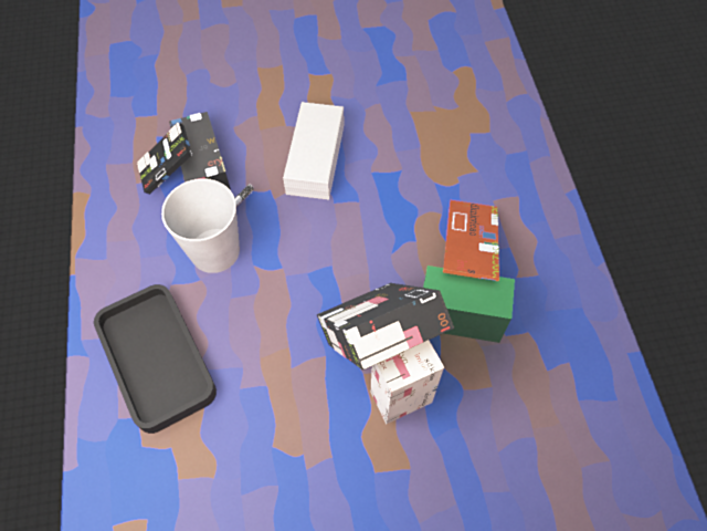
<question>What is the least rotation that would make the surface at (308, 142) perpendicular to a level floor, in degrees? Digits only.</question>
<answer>90</answer>
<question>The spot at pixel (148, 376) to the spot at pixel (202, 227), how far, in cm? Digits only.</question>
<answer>18.7</answer>
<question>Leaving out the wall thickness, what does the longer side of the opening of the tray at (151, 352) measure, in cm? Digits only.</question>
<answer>14.0</answer>
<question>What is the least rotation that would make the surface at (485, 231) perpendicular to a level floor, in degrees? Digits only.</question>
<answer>63</answer>
